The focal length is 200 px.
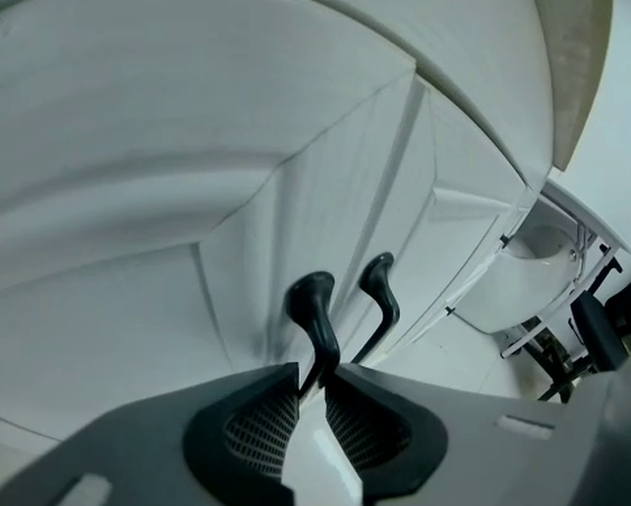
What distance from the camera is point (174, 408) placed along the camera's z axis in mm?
48

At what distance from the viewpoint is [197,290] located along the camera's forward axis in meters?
0.075

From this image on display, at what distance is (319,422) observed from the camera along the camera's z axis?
1.423 ft

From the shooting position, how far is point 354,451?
6.7cm

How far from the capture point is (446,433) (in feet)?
0.125

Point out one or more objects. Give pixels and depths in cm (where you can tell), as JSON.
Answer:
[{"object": "door handle", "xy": [314, 305], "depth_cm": 9.6}, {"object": "cabinet door", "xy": [143, 330]}]

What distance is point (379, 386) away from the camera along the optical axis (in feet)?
0.234

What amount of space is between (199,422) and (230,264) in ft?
0.192

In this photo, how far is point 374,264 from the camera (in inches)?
4.60

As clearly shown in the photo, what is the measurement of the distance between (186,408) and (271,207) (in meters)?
0.081

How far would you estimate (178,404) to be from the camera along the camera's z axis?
51mm

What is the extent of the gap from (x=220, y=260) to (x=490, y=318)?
1.168 metres

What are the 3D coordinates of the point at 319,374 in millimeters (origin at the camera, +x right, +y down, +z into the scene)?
(2, 63, 92)

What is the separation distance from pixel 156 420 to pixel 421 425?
8.5 centimetres

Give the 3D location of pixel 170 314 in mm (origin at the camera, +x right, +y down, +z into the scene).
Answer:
(-65, 27, 74)
